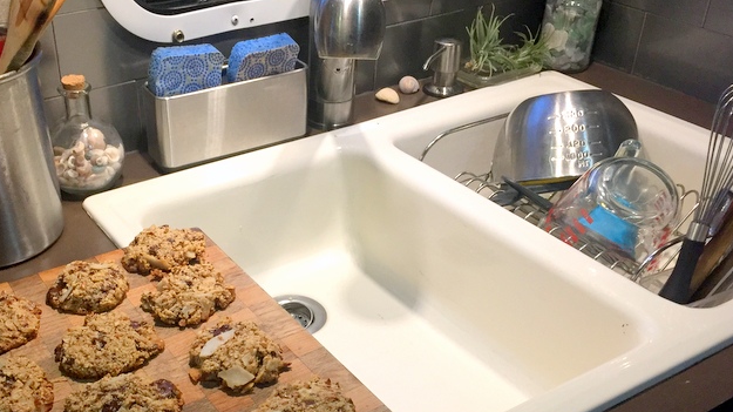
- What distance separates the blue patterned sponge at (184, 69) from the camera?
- approximately 122.3 centimetres
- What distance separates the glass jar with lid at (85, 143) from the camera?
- approximately 121.4 centimetres
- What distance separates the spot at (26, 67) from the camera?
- approximately 105.2 centimetres
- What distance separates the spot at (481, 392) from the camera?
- approximately 119.9 centimetres
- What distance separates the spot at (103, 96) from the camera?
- approximately 128.3 centimetres
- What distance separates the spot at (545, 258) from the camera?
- approximately 112.9 centimetres
